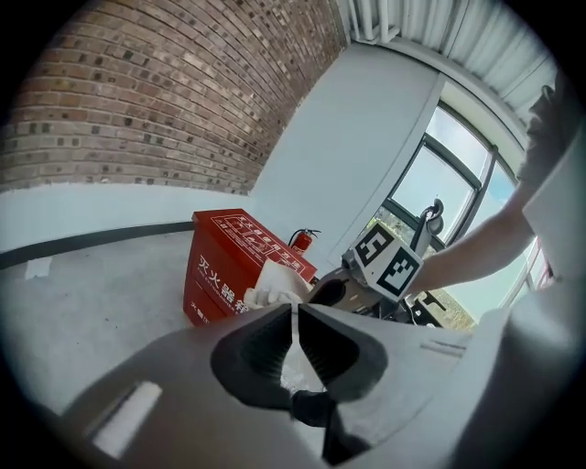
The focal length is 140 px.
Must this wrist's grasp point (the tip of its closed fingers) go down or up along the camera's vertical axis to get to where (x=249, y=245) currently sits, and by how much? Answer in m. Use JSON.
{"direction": "up", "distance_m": 0.031}

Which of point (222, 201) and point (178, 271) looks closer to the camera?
point (178, 271)

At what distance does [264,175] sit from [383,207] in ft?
4.181

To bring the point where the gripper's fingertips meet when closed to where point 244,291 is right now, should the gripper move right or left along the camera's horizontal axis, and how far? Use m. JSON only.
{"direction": "left", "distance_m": 0.128}

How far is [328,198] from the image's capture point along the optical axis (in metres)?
1.141

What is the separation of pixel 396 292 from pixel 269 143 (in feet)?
4.769

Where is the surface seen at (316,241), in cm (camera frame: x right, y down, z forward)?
(19.9, 4.3, 123.5)

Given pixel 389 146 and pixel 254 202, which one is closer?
pixel 389 146

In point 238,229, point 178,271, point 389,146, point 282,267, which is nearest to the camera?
point 282,267

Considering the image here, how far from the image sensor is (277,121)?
1.048m

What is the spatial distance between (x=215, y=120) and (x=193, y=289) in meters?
0.981

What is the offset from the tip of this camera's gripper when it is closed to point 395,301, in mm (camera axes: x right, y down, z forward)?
(122, 31, 36)

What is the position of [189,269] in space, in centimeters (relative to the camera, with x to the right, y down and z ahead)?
(-36.4, 11.5, 40.6)

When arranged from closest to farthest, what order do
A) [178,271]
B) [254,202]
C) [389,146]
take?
[178,271]
[389,146]
[254,202]

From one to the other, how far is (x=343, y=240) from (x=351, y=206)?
0.950 feet

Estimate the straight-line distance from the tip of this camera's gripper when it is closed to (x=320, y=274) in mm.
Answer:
1210

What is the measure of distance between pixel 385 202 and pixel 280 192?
40.72 inches

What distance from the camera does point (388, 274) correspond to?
13.8cm

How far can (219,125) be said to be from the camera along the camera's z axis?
2.309ft

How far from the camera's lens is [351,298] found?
17.9cm

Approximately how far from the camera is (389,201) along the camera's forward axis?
1184 millimetres

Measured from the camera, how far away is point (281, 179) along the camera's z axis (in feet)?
4.207

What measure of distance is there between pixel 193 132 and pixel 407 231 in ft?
6.457

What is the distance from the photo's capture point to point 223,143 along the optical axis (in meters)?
0.828

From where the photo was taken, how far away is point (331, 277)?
237 millimetres

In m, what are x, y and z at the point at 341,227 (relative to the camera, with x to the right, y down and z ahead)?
(0.395, -0.076, 1.135)

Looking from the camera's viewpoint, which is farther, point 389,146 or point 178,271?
point 389,146
